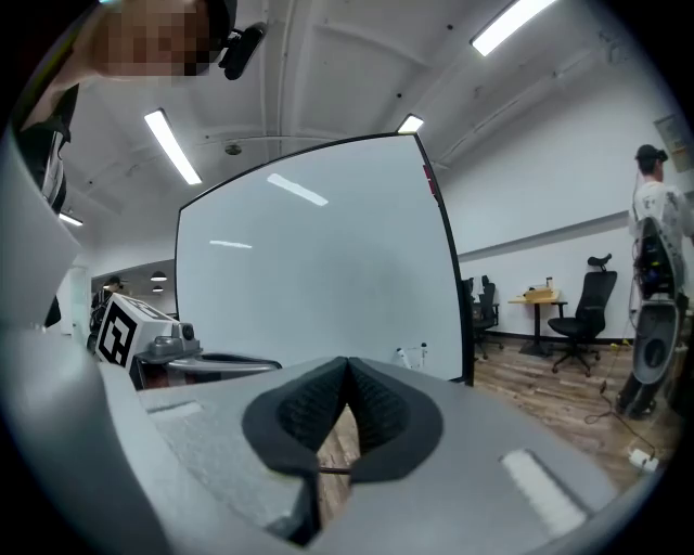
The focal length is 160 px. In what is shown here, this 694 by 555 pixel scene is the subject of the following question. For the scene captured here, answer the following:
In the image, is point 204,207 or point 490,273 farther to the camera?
point 490,273

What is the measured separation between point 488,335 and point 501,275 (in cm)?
99.1

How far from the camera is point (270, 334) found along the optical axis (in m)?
0.512

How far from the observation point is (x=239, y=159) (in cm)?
209.4

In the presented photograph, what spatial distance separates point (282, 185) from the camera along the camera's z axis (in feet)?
1.763

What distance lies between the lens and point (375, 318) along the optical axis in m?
0.470

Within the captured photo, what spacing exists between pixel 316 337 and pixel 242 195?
24.53 inches

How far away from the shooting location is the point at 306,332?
0.496 meters

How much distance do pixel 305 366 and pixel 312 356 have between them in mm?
449

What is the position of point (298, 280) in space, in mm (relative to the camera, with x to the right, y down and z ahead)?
(-158, 12, 508)

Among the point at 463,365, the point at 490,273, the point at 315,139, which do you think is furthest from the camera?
the point at 490,273

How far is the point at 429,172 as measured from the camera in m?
0.473

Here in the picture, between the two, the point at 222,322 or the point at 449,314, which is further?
the point at 222,322

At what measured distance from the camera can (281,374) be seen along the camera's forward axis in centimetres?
7.7

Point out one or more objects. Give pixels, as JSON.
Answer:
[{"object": "light wooden desk", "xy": [536, 301]}]

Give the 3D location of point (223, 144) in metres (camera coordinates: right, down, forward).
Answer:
(-1.450, -1.538, 1.318)

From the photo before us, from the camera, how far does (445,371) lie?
1.419 ft

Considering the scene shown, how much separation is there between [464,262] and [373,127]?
273.8 cm
